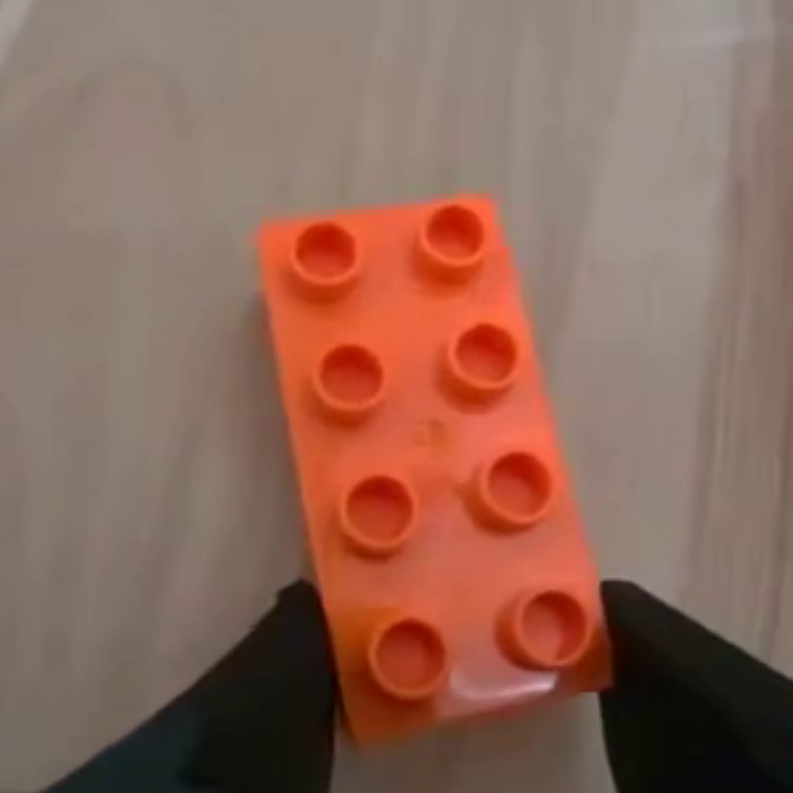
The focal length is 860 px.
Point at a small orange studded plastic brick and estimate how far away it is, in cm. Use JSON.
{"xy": [446, 534], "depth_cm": 9.8}
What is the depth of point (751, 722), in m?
0.068
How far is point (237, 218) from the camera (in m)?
0.127
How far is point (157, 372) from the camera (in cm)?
11.9
